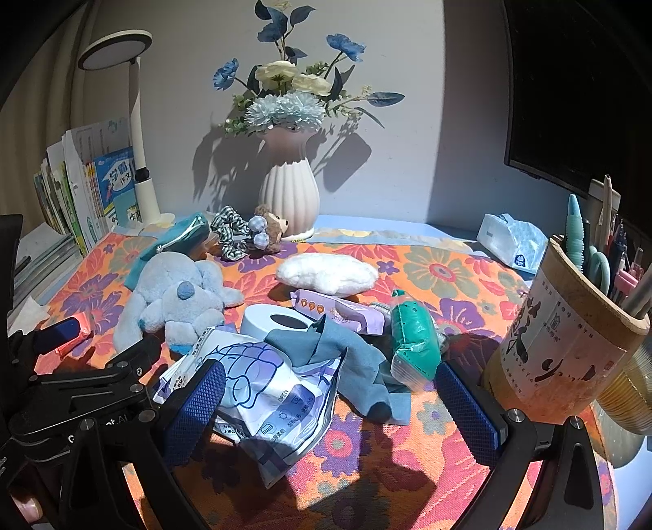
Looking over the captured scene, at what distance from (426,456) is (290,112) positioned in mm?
360

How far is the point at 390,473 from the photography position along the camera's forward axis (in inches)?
4.61

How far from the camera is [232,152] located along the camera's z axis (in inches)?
16.69

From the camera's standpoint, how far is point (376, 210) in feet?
1.51

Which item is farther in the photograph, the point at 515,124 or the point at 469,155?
the point at 469,155

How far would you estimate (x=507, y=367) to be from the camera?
0.430 feet

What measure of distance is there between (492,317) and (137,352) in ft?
1.01

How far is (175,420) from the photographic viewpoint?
61 millimetres

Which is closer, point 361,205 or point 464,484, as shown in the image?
point 464,484

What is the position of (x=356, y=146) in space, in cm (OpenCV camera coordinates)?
(4.8, -25.5, 39.6)

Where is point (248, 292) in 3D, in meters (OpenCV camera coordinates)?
(-0.086, 0.003, 0.259)

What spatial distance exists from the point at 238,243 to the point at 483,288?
31.8 cm

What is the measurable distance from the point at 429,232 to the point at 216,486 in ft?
1.49

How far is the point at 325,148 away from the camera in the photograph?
40.4cm

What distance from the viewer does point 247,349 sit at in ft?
0.42

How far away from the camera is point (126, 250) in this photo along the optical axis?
340mm

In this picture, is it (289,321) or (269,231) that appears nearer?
(289,321)

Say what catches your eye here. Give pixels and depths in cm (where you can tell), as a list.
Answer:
- pen holder [570,338]
- tissue pack [512,240]: 28.4 cm
- small brown bear [271,230]: 31.1 cm
- grey-blue cloth [354,367]: 14.9 cm
- white-and-purple wipes packet [261,391]: 11.0 cm
- checked scrunchie [230,237]: 30.5 cm
